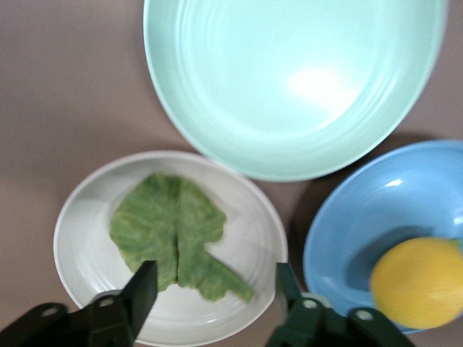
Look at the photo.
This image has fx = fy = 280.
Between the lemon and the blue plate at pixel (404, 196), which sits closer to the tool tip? The lemon
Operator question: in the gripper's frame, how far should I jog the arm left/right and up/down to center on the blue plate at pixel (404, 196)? Right 161 mm, up 37 mm
